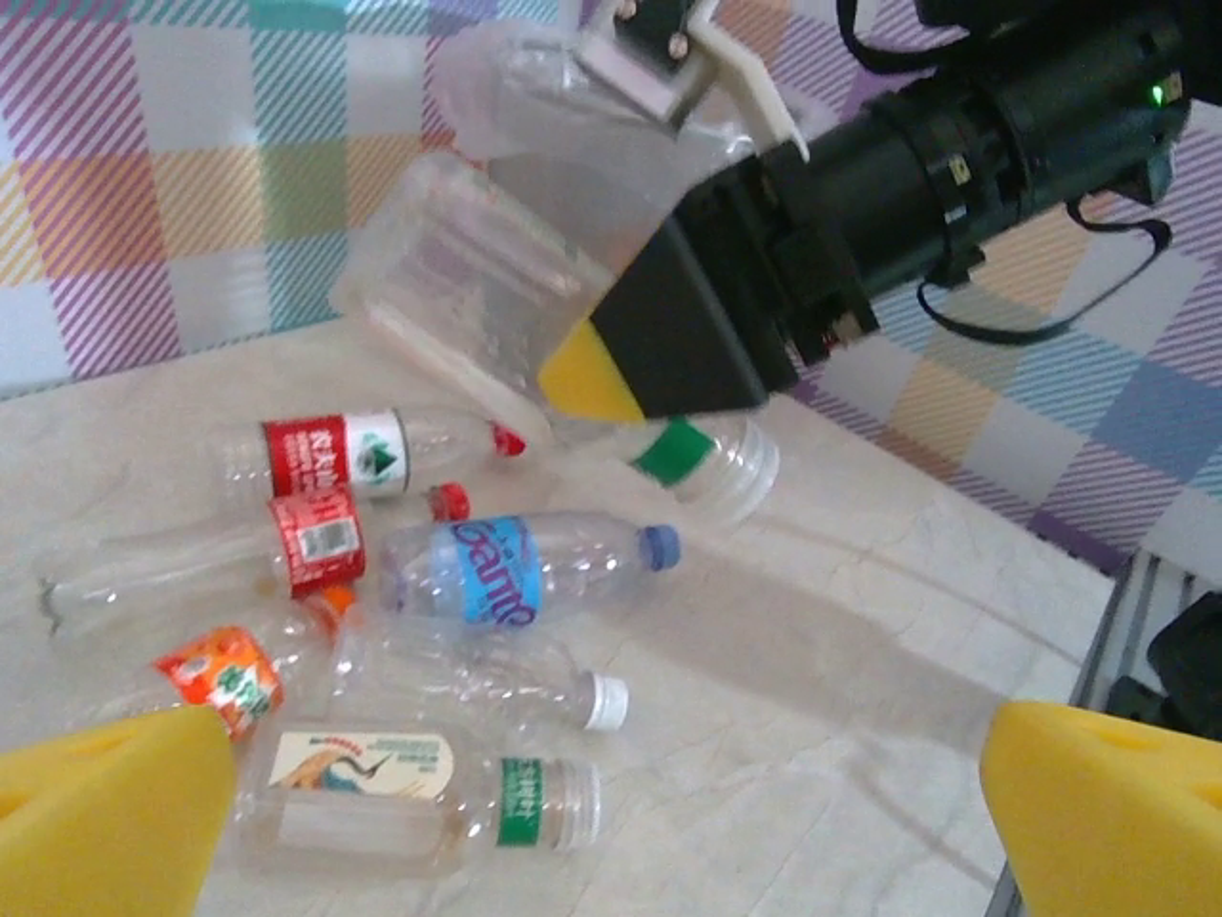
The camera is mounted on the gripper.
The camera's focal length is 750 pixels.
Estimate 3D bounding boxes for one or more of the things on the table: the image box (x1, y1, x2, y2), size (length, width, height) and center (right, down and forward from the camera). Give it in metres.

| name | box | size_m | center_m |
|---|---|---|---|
| clear plastic bottle | [332, 613, 630, 732] | [0.157, 0.051, 0.044] | [-0.071, 0.125, 0.422] |
| clear plastic bottle | [378, 512, 680, 627] | [0.195, 0.056, 0.072] | [-0.044, 0.075, 0.475] |

